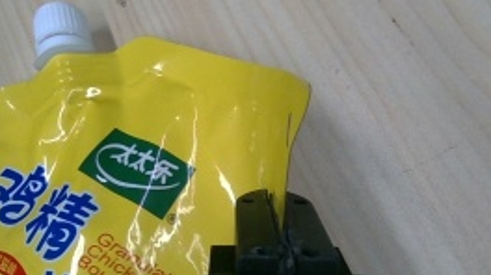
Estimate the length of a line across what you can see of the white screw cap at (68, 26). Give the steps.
Real span ≈ 1.9 cm
Endpoints: (35, 38), (86, 21)
Span in the image = √((86 − 35)² + (38 − 21)²) = 54 px
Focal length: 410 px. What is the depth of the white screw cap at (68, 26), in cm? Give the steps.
Distance from the camera = focal length × real span ÷ span in the image = 410 × 1.9 ÷ 54 = 14.4 cm
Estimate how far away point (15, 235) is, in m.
0.13
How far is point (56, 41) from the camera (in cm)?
13.8
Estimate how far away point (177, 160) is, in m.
0.13
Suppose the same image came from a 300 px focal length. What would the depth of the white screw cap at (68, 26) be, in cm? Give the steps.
Distance from the camera = focal length × real span ÷ span in the image = 300 × 1.9 ÷ 54 = 10.6 cm
